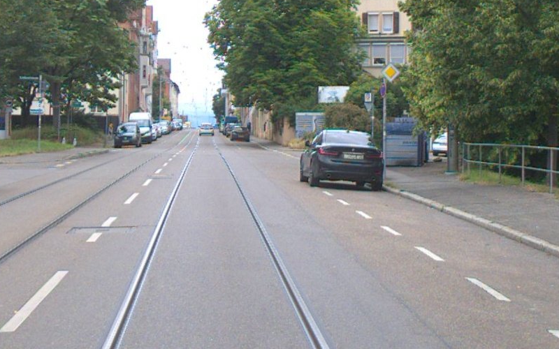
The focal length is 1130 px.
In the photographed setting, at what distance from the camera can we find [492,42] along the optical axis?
25.2 m

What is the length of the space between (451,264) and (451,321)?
12.9 ft

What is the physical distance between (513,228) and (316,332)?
9347mm

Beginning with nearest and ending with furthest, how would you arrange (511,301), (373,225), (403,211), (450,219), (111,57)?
1. (511,301)
2. (373,225)
3. (450,219)
4. (403,211)
5. (111,57)

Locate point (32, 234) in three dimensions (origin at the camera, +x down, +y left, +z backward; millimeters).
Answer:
(770, 3337, -15166)

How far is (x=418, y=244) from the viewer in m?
15.1

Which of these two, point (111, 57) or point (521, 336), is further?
point (111, 57)

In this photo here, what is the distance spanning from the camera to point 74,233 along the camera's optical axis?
1549 cm

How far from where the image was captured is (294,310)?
9187 mm

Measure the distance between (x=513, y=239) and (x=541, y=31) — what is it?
10361mm

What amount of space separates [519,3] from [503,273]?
13802mm

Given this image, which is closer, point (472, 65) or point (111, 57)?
point (472, 65)

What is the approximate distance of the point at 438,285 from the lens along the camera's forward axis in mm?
11241

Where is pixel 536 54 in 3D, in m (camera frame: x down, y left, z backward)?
(-2.60, -5.82, -25.69)

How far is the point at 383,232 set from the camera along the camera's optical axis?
1639 cm

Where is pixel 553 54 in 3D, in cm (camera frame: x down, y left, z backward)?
(-252, -599, -2479)

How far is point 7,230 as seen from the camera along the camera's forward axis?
51.1 ft

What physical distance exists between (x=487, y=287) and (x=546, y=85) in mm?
14600

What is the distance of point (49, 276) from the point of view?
437 inches

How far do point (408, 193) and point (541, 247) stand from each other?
1023cm

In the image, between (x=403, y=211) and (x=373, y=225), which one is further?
(x=403, y=211)

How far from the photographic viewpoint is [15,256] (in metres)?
13.0

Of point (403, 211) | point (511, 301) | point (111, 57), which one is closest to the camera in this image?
point (511, 301)
